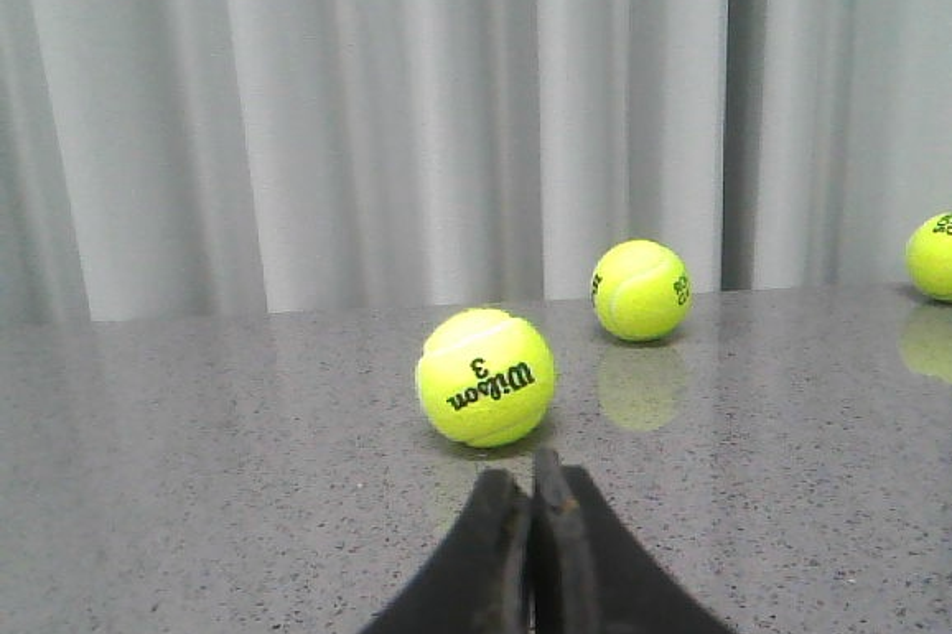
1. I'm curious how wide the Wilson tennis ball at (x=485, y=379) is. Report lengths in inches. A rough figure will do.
3 inches
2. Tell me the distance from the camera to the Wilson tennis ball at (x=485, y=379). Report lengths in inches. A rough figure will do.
14 inches
